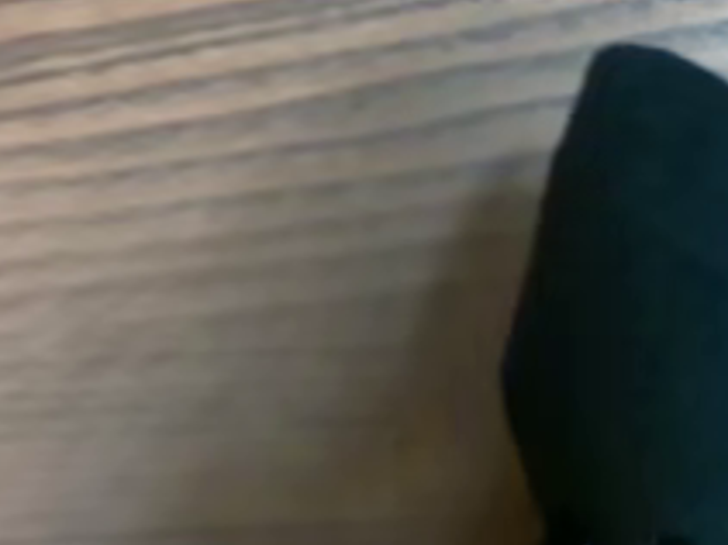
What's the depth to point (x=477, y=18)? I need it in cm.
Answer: 16.0 cm
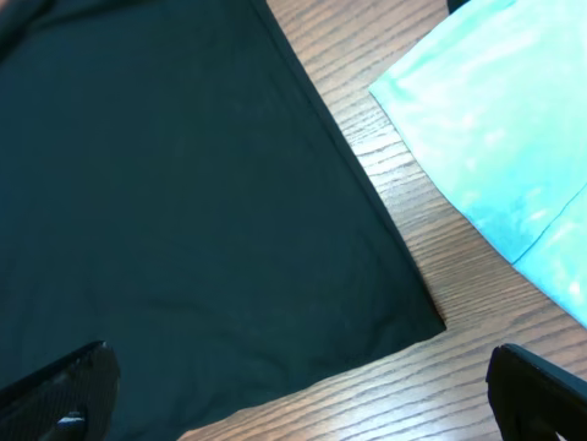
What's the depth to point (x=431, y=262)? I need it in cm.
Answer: 30.1 cm
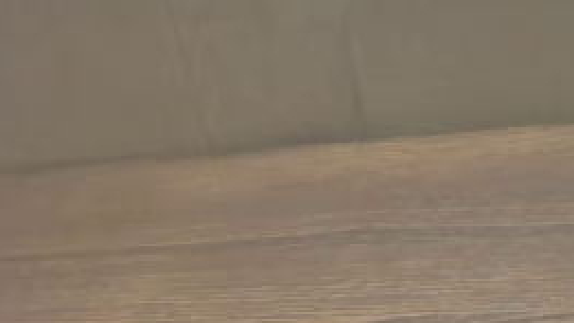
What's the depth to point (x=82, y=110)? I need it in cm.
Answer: 70.3 cm
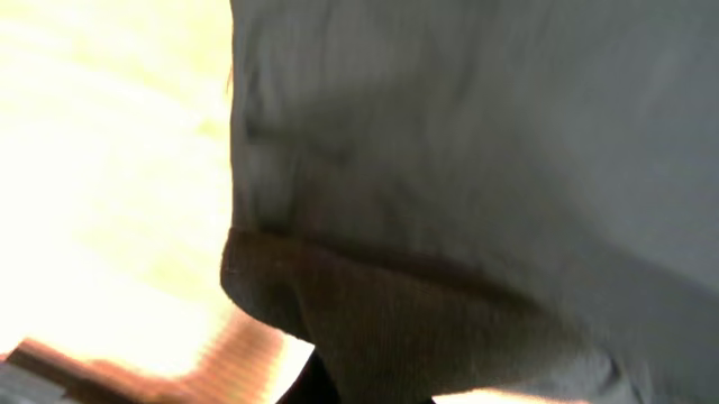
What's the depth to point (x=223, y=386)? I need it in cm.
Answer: 25.5 cm
